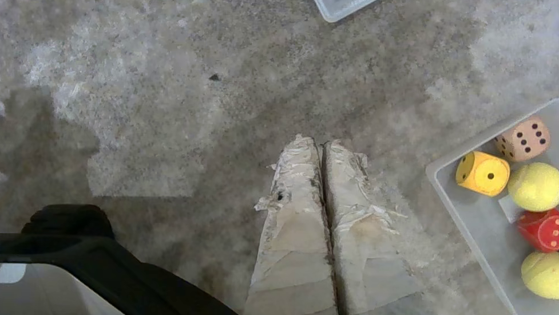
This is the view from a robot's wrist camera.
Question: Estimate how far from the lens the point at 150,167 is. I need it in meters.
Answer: 0.556 meters

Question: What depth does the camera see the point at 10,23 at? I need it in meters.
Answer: 0.552 meters

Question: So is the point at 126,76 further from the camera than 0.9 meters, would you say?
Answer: no

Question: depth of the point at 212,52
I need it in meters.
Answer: 0.534 meters

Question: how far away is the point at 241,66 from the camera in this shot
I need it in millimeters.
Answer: 532 millimeters

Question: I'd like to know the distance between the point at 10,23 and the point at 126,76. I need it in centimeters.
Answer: 18.8 centimeters

